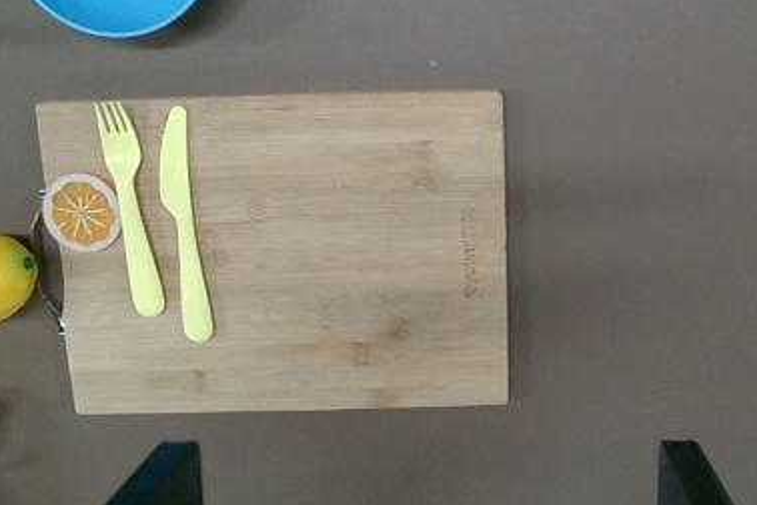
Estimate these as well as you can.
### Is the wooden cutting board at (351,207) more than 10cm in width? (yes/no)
Yes.

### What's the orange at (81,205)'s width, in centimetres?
Probably around 5.4cm.

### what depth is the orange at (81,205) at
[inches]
The orange at (81,205) sits about 21.8in away.

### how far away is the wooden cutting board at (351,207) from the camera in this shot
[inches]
The wooden cutting board at (351,207) sits about 22.1in away.

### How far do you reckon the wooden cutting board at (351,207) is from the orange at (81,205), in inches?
About 7.6in apart.

